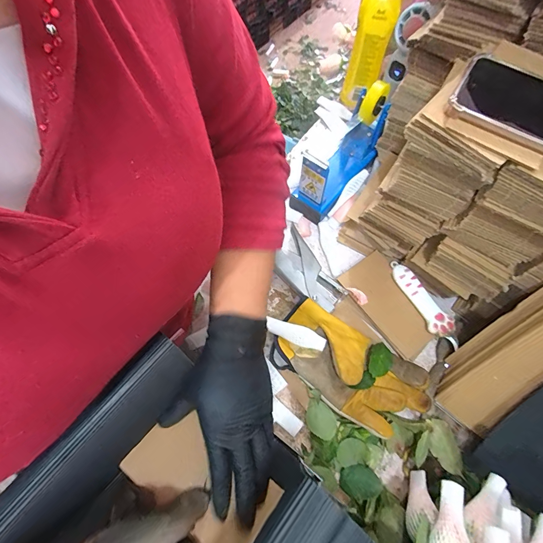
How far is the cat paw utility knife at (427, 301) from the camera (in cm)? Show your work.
Edges: (395, 261), (455, 350)
True span parallel to the image plane: about 14.6 cm
Span in pixels = sqrt((455 - 395)^2 + (350 - 261)^2) = 107 px
Focal length: about 320 px
Distance from the camera = focal length * true span / span in pixels = 320 * 14.6 / 107 = 43.7 cm
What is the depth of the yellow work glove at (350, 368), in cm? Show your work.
Edges: (286, 319), (429, 407)
True span parallel to the image plane: about 21.0 cm
Span in pixels = sqrt((429 - 286)^2 + (407 - 319)^2) = 168 px
Distance from the camera = focal length * true span / span in pixels = 320 * 21.0 / 168 = 40.0 cm
